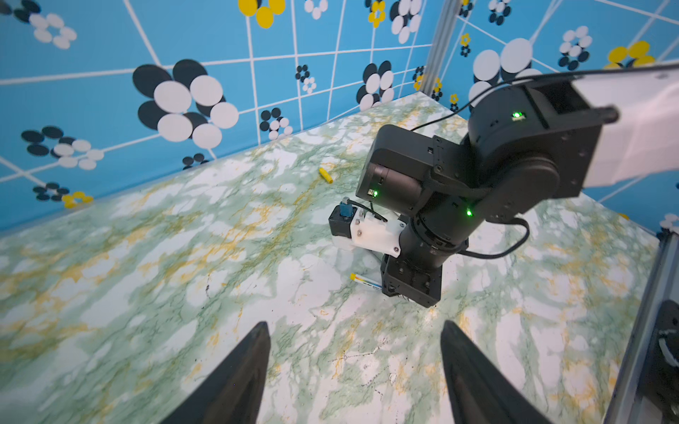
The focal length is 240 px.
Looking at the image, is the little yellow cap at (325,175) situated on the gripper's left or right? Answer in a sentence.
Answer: Horizontally, the little yellow cap at (325,175) is offset from the gripper to the left.
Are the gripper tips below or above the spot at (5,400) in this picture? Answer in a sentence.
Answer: The gripper tips appear above the spot at (5,400) in the picture.
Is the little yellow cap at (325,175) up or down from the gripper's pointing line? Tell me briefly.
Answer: It's down in the gripper's frame.
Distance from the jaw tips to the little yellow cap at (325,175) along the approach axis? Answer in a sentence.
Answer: The approach depth from the fingertips to the little yellow cap at (325,175) is about 420 millimetres.
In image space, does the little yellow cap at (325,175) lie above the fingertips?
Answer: Yes.
